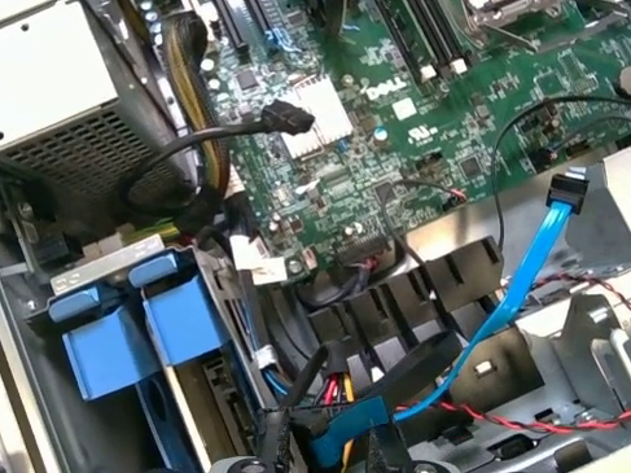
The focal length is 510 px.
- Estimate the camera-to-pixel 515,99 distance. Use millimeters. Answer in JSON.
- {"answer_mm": 347}
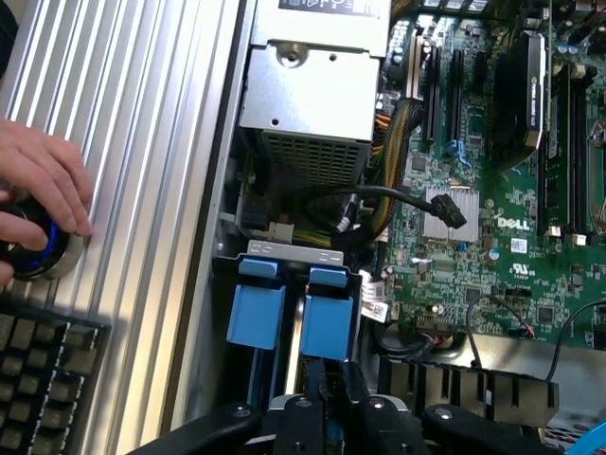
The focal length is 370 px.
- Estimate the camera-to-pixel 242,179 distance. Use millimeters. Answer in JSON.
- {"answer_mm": 193}
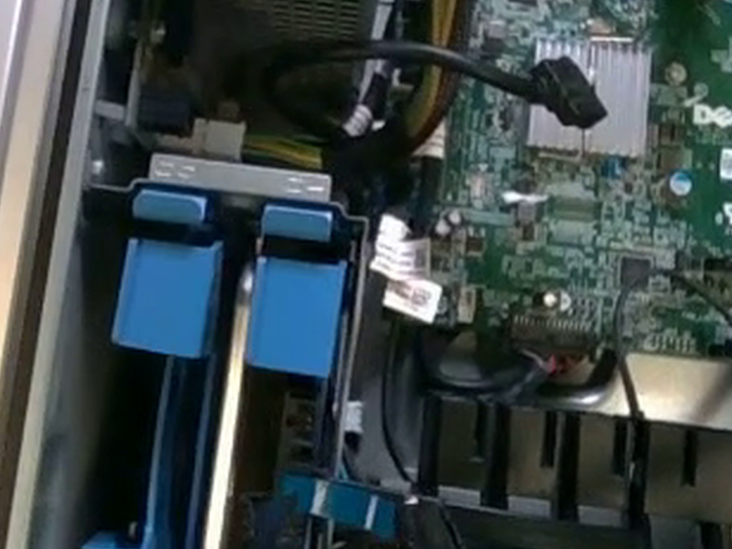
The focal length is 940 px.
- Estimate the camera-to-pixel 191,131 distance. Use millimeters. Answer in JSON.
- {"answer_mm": 254}
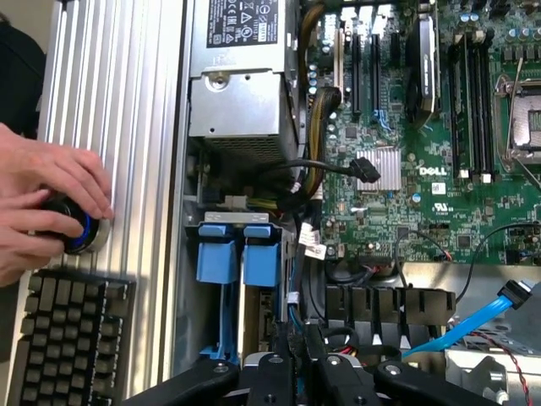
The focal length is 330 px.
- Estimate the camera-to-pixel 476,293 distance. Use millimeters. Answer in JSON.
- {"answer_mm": 332}
